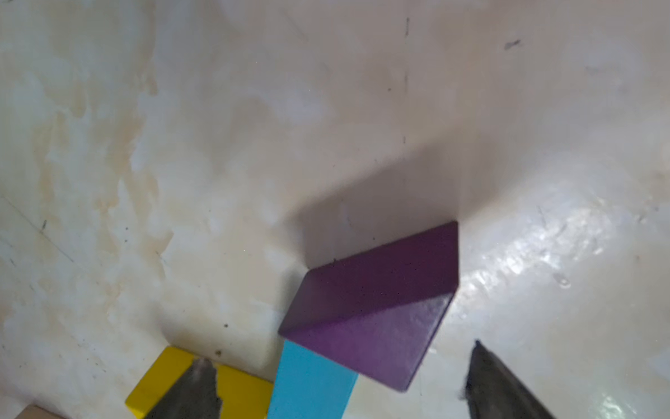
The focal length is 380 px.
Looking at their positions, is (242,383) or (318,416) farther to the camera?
(242,383)

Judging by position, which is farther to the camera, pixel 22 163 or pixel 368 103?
pixel 22 163

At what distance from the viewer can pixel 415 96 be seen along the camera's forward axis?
0.106 metres

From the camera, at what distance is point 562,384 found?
0.138 meters

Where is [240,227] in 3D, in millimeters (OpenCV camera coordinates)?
(-36, 5, 148)

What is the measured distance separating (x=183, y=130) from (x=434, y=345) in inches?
4.67

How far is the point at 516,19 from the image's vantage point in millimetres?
89

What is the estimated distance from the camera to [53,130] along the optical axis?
155 mm

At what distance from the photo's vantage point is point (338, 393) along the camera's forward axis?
151 mm

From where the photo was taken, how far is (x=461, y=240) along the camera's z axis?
0.123m

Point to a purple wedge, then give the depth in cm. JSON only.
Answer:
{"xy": [370, 310], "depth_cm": 11.0}

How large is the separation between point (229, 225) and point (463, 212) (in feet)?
0.288

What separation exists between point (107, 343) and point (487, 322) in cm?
19.5

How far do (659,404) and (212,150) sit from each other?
172 mm

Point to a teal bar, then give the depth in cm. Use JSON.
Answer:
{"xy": [307, 410], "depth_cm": 16.2}

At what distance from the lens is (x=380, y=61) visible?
0.104m

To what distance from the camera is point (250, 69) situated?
0.117 meters

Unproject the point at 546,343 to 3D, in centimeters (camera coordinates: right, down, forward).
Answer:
(7.2, 4.2, 13.2)

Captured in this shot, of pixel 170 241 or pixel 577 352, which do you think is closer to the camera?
pixel 577 352
